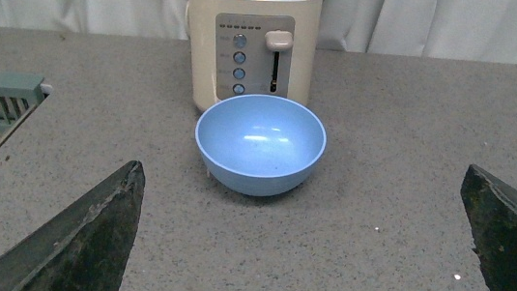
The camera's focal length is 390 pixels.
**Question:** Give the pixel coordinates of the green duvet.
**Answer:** No green duvet in view

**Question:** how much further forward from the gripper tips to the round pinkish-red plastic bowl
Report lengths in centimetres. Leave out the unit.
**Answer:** Not in the image

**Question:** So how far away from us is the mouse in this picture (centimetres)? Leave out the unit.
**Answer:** Can't see any mouse

